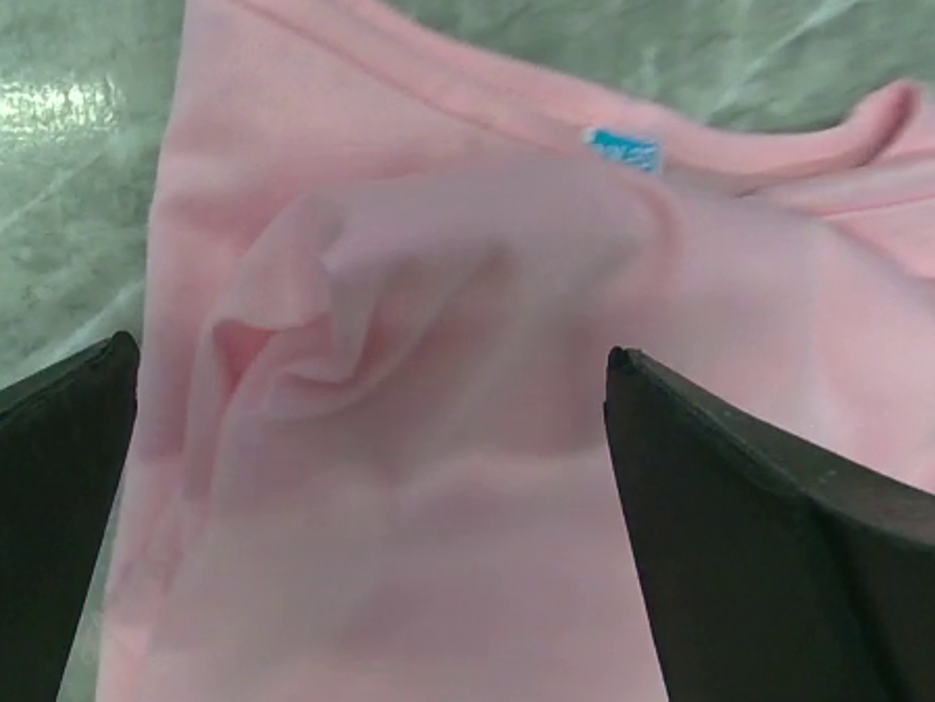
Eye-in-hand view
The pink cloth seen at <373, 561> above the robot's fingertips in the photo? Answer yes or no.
No.

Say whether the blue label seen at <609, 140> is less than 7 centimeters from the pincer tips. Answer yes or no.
No.

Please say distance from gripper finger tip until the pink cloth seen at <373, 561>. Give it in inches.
2.4

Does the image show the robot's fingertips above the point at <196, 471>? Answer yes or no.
Yes.

